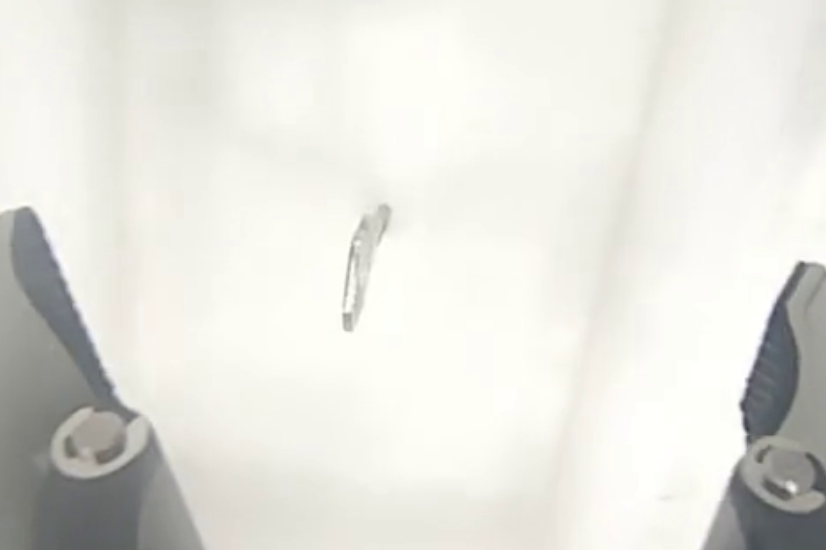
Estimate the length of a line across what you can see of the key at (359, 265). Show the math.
True size ≈ 3.5 cm
Endpoints: (341, 325), (378, 205)
Apparent size = √((378 − 341)² + (325 − 205)²) = 126 px
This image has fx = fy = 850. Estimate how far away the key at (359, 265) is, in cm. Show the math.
Distance from the camera = focal length × true size ÷ apparent size = 850 × 3.5 ÷ 126 = 23.6 cm
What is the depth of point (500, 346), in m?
0.243
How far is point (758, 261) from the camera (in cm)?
23.5
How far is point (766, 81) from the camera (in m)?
0.212
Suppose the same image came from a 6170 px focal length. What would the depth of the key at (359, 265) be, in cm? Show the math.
Distance from the camera = focal length × true size ÷ apparent size = 6170 × 3.5 ÷ 126 = 171.4 cm
